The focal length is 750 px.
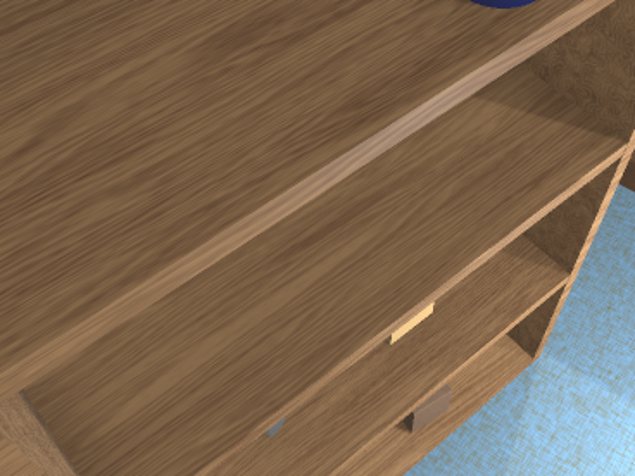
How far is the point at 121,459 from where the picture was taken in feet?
1.40

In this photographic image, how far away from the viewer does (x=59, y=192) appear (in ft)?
0.98

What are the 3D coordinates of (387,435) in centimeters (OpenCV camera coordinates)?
(7.6, 21.5, 80.6)

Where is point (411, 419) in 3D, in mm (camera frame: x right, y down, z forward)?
(99, 191, 777)

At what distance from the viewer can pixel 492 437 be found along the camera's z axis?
2.665 feet

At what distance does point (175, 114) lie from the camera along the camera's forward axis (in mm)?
320

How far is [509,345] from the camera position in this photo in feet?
2.81

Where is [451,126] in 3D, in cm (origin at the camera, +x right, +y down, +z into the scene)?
(10.0, -8.3, 55.7)

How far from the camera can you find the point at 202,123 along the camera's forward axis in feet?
1.04

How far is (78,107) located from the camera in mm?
325

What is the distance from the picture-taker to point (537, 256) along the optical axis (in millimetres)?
707

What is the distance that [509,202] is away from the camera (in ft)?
1.69
